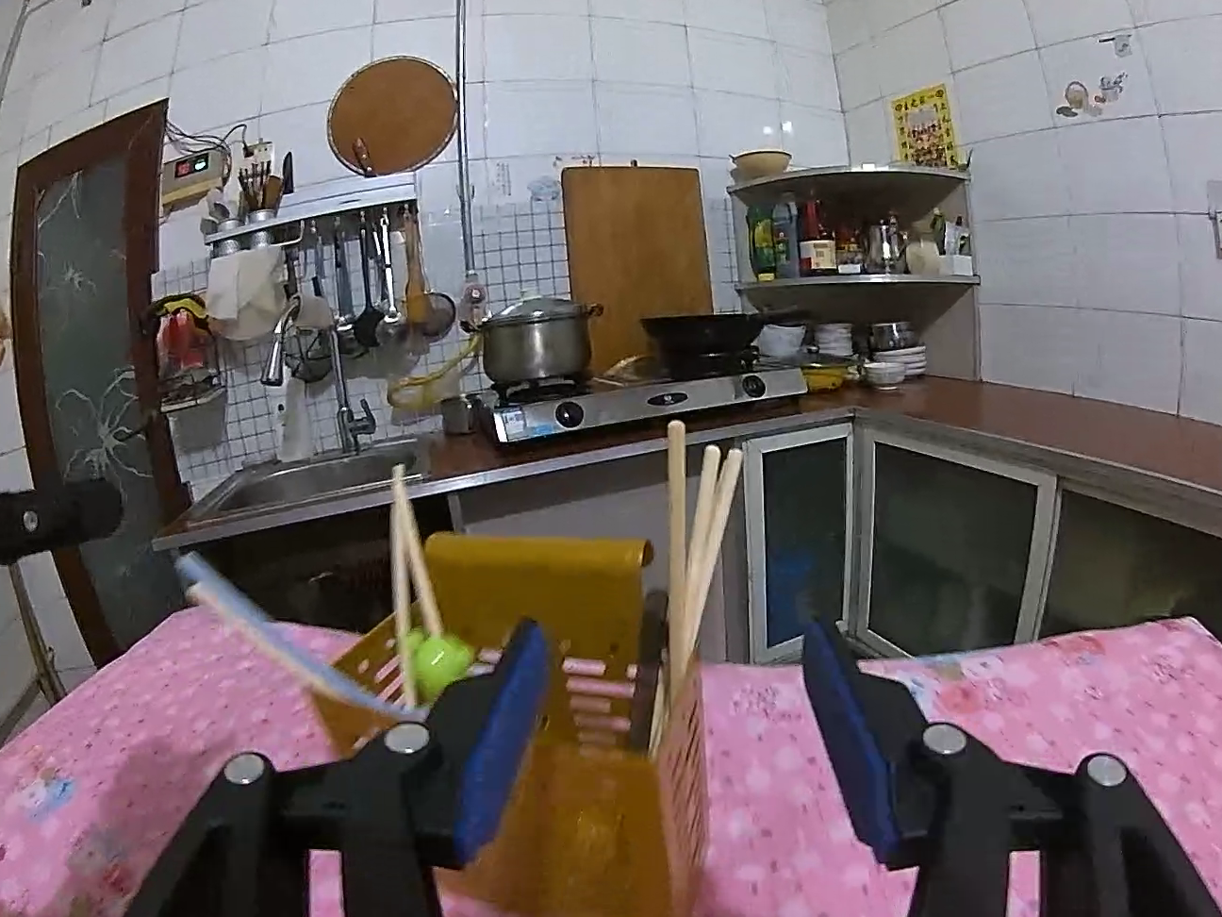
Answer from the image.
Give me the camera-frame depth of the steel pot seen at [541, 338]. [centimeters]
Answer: 117.9 centimeters
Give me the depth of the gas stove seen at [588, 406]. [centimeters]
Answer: 113.6 centimeters
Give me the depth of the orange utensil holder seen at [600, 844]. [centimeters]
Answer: 17.8 centimeters
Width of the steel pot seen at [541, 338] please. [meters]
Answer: 0.239 meters
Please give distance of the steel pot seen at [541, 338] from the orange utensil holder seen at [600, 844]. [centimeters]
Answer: 111.4 centimeters
